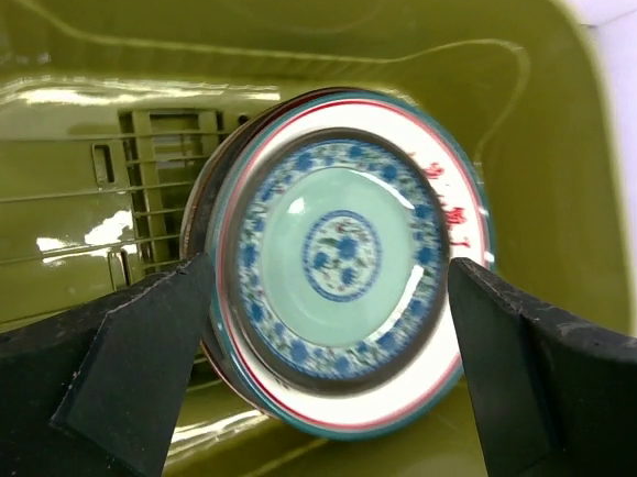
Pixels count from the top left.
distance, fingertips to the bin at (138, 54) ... 17.8 cm
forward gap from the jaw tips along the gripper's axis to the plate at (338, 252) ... 6.4 cm
